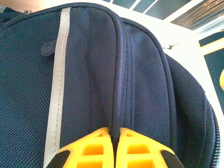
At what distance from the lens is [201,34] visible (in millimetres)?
637

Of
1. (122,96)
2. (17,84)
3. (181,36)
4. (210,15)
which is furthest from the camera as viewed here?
(181,36)

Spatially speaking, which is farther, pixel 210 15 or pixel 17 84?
pixel 210 15

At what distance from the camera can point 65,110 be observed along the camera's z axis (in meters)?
0.10

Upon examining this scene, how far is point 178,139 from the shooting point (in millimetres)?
116

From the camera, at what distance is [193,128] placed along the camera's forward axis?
0.374 feet

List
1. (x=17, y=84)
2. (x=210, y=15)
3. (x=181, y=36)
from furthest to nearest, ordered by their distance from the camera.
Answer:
(x=181, y=36) > (x=210, y=15) > (x=17, y=84)

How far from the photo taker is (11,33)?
0.406 ft

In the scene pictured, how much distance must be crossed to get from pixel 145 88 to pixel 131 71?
0.02 metres

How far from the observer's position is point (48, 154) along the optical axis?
9.7cm

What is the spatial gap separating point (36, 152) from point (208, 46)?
77.3cm

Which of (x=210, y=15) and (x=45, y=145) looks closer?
(x=45, y=145)

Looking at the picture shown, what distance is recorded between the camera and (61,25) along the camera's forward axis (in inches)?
4.75

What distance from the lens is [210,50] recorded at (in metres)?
0.63

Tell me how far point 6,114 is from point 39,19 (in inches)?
3.38

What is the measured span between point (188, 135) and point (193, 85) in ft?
0.14

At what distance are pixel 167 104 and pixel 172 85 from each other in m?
0.02

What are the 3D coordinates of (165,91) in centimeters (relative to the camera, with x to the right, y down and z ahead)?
(4.4, 0.5, 11.3)

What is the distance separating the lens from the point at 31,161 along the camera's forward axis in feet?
0.32

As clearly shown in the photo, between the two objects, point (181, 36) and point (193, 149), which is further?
point (181, 36)

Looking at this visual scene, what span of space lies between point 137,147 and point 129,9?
1.329 feet

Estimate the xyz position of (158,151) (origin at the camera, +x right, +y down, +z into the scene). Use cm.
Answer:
(2.1, 3.0, 6.3)

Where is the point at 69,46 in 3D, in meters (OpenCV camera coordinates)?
(-0.035, -0.032, 0.115)
